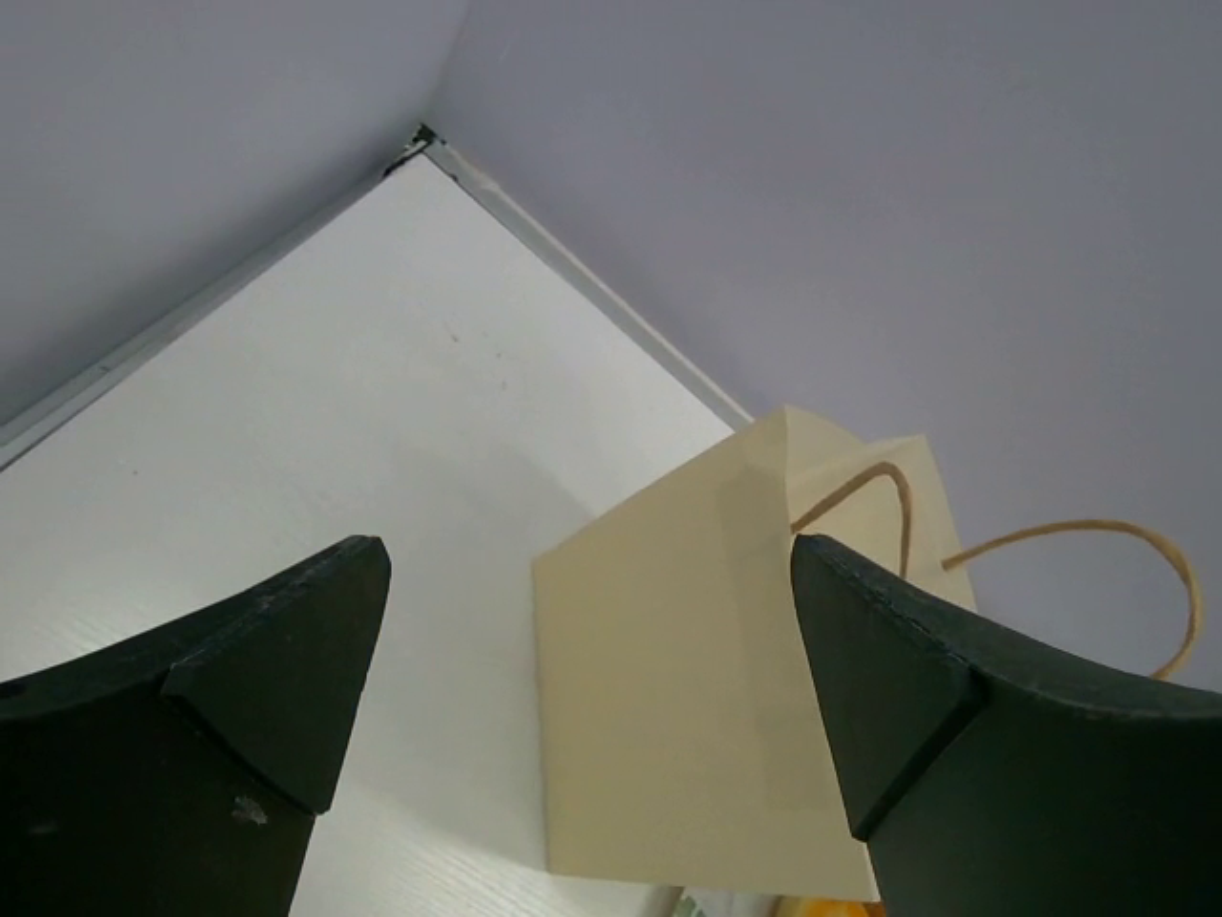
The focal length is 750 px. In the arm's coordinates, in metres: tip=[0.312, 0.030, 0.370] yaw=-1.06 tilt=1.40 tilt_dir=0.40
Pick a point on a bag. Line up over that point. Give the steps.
Bag: at (707, 690)
Spot straight below the gripper: (284, 751)
Error right in the image: about 0.160 m
Error up in the image: about 0.017 m
Image right, in the arm's axes = (cos(yaw), sin(yaw)) = (cos(-1.06), sin(-1.06)) = (0.489, -0.872)
Image up, in the arm's axes = (-sin(yaw), cos(yaw)) = (0.872, 0.489)
Move = error right * image right + error up * image up = 0.160 * (0.489, -0.872) + 0.017 * (0.872, 0.489) = (0.093, -0.131) m
New position = tip + move = (0.312, 0.030) + (0.093, -0.131) = (0.405, -0.101) m
Distance to move = sqrt(0.093^2 + (-0.131)^2) = 0.161 m
Lined up before the move (within 0.02 m)? 0.161 >= 0.02, so no
